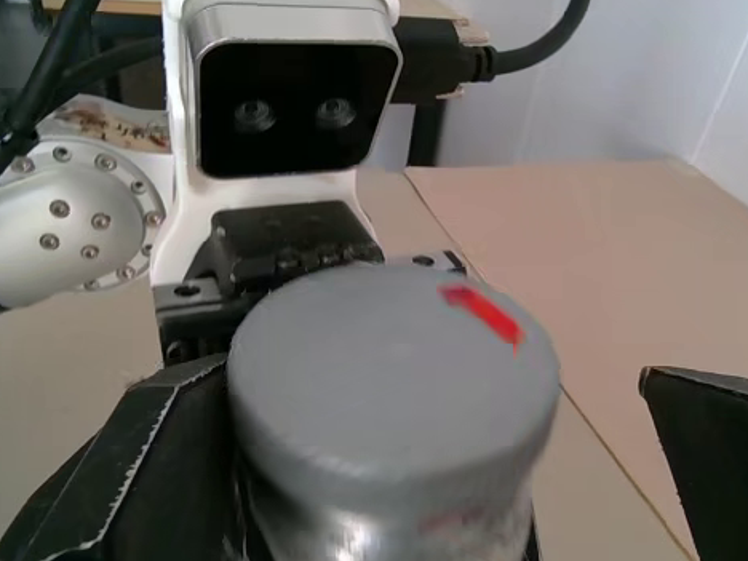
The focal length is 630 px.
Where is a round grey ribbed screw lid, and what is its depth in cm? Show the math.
Location: (390, 397)
Edge pixels: (229, 370), (553, 410)
Size in the image = √((553 - 229)² + (410 - 370)²) = 326 px
Actual size ≈ 4.5 cm
Distance from the camera = focal length · actual size / size in the image = 630 · 4.5 / 326 = 8.7 cm
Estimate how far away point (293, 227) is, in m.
0.146
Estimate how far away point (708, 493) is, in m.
0.084
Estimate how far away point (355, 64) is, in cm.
12.4
